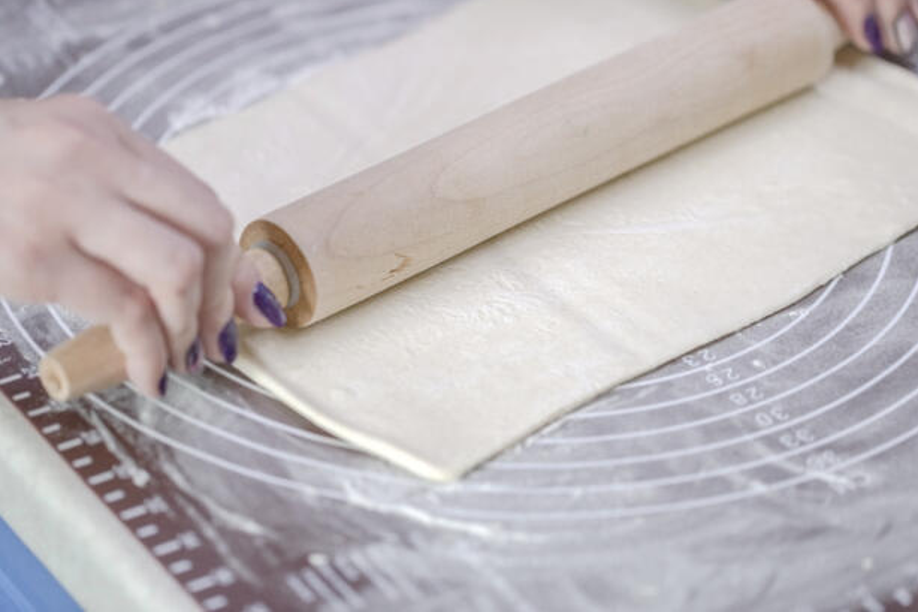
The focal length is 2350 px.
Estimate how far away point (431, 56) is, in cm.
101.9
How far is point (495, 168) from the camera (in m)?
0.885
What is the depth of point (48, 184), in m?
0.769
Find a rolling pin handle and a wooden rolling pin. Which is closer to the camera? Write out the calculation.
Rolling pin handle: at (105, 355), depth ≈ 81.0 cm
Wooden rolling pin: at (519, 159), depth ≈ 89.1 cm
Compare the depths: 81.0 < 89.1
Closer to the camera: rolling pin handle
